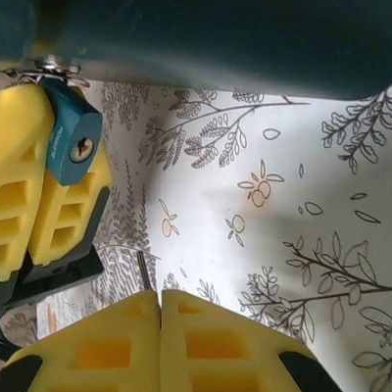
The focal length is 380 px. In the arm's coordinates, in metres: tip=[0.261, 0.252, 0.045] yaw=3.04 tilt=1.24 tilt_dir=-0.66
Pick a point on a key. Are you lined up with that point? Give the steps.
Key: pixel (143, 270)
Spot straight below the gripper: (268, 293)
Error right in the image ~ -0.093 m
Error up in the image ~ -0.008 m (measured in the arm's xy plane; from this camera angle, the point appears above the landing spot)
Image right, in the arm's axes = (cos(yaw), sin(yaw)) = (cos(3.04), sin(3.04)) = (-0.995, 0.101)
Image up, in the arm's axes = (-sin(yaw), cos(yaw)) = (-0.101, -0.995)
Move = error right * image right + error up * image up = -0.093 * (-0.995, 0.101) + (-0.008) * (-0.101, -0.995) = (0.093, -0.001) m
Goal = tip + move = (0.261, 0.252) + (0.093, -0.001) = (0.354, 0.251) m
Length of the move = sqrt(0.093**2 + (-0.001)**2) = 0.093 m
Lined up (within 0.02 m)? 0.093 >= 0.02, so no
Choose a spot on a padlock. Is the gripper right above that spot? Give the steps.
Padlock: pixel (72, 136)
Spot straight below the gripper: (268, 293)
Error right in the image ~ -0.020 m
Error up in the image ~ 0.044 m
Image right, in the arm's axes = (cos(yaw), sin(yaw)) = (cos(3.04), sin(3.04)) = (-0.995, 0.101)
Image up, in the arm's axes = (-sin(yaw), cos(yaw)) = (-0.101, -0.995)
Move = error right * image right + error up * image up = -0.020 * (-0.995, 0.101) + 0.044 * (-0.101, -0.995) = (0.015, -0.046) m
Goal = tip + move = (0.261, 0.252) + (0.015, -0.046) = (0.276, 0.206) m
Length of the move = sqrt(0.015**2 + (-0.046)**2) = 0.048 m
Lined up (within 0.02 m)? 0.048 >= 0.02, so no
